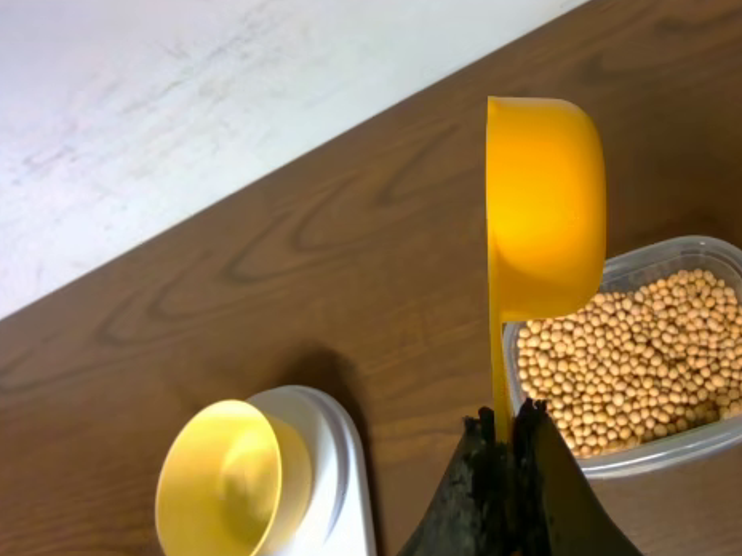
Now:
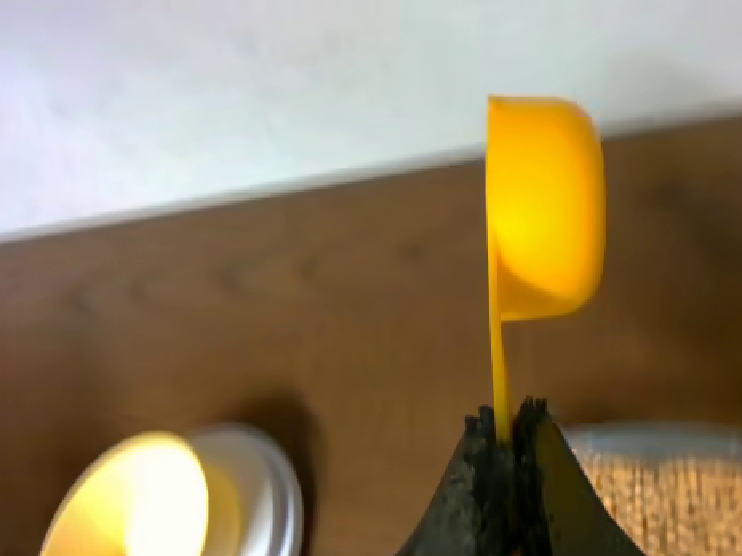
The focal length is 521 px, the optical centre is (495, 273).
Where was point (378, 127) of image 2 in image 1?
[317, 93]
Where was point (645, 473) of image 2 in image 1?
[622, 292]
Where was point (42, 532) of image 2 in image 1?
[151, 524]
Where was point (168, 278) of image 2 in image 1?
[179, 291]
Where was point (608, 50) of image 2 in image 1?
out of view
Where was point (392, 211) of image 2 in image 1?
[356, 167]
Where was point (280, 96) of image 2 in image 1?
[221, 91]
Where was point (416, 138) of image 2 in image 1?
[355, 94]
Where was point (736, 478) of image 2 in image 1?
[697, 275]
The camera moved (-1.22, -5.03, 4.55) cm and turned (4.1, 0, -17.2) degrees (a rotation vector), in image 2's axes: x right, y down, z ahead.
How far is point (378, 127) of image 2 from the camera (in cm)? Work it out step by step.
In image 1: (317, 93)
Lens distortion: small
Corrected for the turn = (317, 93) rotated by (-4.1, 0, 17.2) degrees = (376, 90)
Shift in y = 90 − 127 = -37 px
Pixels from centre = 90 − 273 = -183 px
Depth = (focal length × move down − pixels from centre × move ahead) ÷ shift = (521 × (-5.03) − (-183) × 4.55) ÷ (-37) = (-2620.63 − (-832.65)) ÷ (-37) = -1787.98 ÷ (-37) = 48.3 cm
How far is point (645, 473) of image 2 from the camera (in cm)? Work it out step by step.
In image 1: (622, 292)
Lens distortion: small
Corrected for the turn = (622, 292) rotated by (-4.1, 0, 17.2) degrees = (606, 366)
Shift in y = 366 − 473 = -107 px
Pixels from centre = 366 − 273 = 93 px
Depth = (focal length × move down − pixels from centre × move ahead) ÷ shift = (521 × (-5.03) − 93 × 4.55) ÷ (-107) = (-2620.63 − 423.15) ÷ (-107) = -3043.78 ÷ (-107) = 28.4 cm
